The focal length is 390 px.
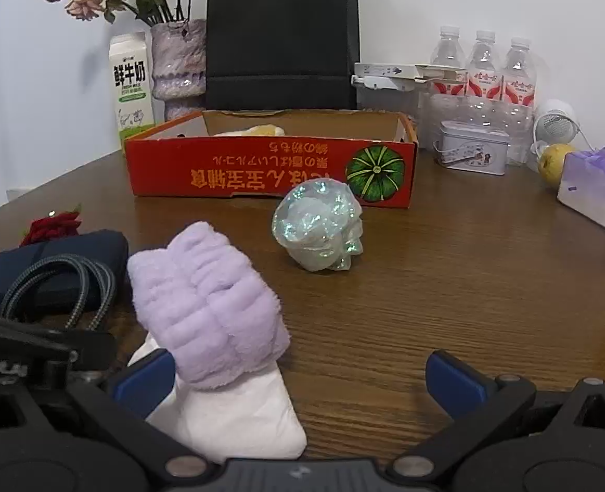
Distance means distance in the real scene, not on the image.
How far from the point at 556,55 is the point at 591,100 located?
0.344ft

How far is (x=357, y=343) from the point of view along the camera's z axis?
21.5cm

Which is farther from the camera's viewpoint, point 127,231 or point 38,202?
point 38,202

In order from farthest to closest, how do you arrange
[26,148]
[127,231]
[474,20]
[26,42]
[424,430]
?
[26,148], [26,42], [474,20], [127,231], [424,430]

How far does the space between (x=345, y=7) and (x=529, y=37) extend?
331 millimetres

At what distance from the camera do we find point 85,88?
83.6cm

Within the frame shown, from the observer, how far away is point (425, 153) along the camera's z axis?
61.6 cm

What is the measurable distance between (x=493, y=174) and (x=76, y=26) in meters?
1.019

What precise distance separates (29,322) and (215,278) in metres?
0.170

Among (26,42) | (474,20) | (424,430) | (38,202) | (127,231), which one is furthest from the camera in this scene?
(26,42)

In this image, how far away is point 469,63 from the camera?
568mm

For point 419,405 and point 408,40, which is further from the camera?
point 408,40

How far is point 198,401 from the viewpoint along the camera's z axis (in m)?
0.159

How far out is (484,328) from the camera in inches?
8.72

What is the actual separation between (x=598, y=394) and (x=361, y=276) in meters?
0.212

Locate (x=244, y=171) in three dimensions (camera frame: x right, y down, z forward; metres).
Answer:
(-0.062, -0.079, 0.402)

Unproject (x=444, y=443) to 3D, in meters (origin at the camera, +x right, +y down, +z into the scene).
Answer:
(0.026, 0.036, 0.061)

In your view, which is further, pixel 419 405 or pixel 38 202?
pixel 38 202

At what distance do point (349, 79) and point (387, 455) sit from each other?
53.6 centimetres

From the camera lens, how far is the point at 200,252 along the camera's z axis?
0.186 m

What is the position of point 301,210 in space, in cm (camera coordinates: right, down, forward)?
(0.0, -2.5, 26.5)

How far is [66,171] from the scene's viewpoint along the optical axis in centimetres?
97.8

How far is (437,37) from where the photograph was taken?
1.902ft
